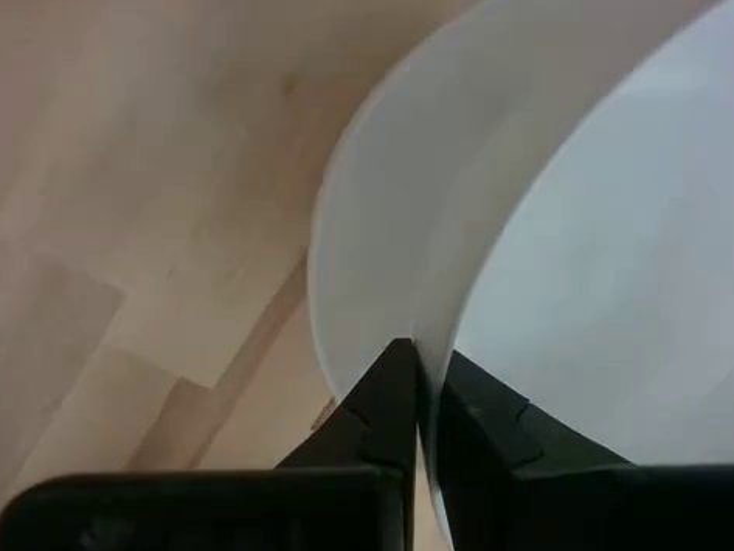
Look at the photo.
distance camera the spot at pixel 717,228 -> about 13.3 centimeters
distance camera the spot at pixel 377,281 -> about 16.1 centimeters
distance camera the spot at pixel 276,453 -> about 20.9 centimeters
